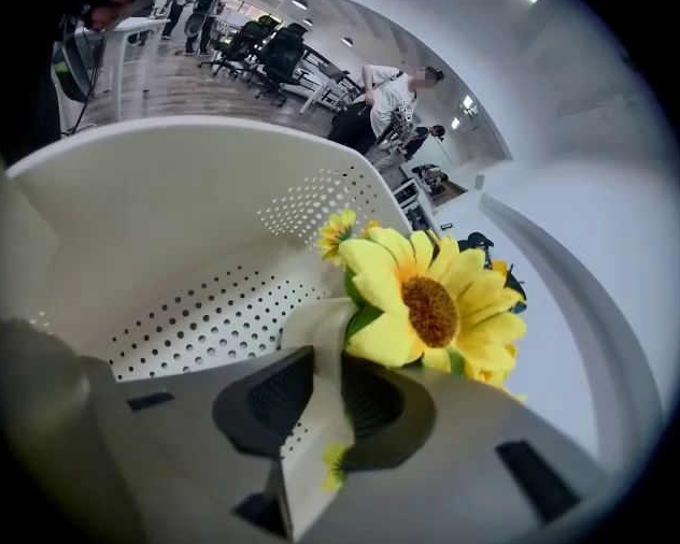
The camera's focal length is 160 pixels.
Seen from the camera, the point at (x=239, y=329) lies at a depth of 139 millimeters.
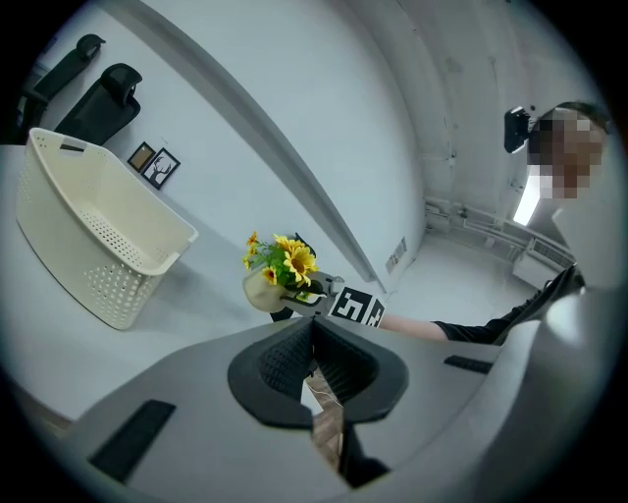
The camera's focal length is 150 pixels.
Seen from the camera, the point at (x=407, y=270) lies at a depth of 2328 millimeters.
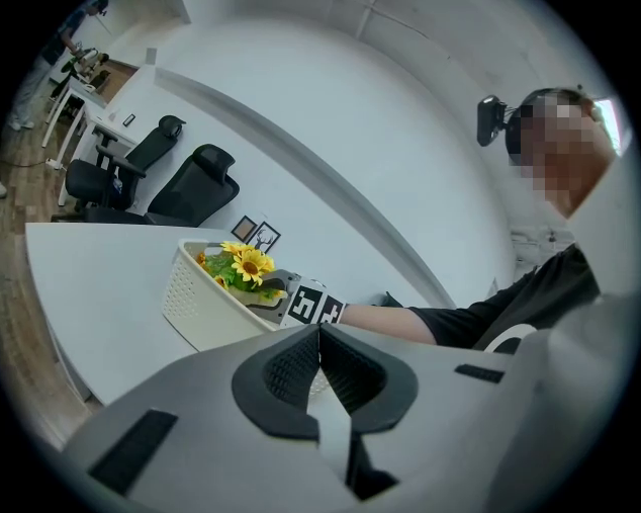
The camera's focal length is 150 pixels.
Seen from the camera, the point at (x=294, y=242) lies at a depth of 1004 millimeters.
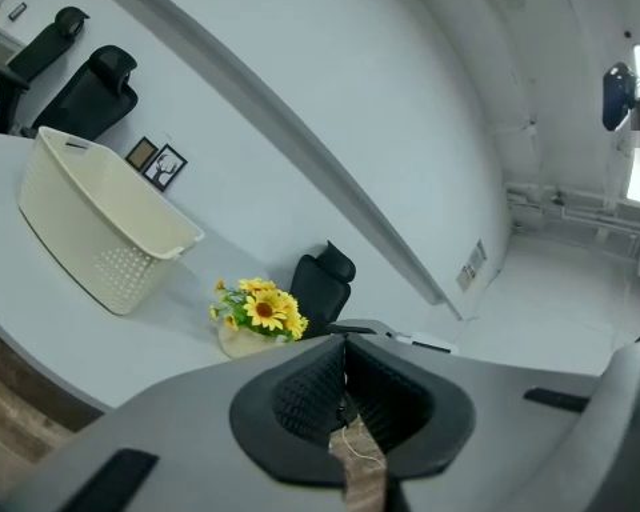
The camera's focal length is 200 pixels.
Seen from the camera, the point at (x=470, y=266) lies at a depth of 1748 millimeters.
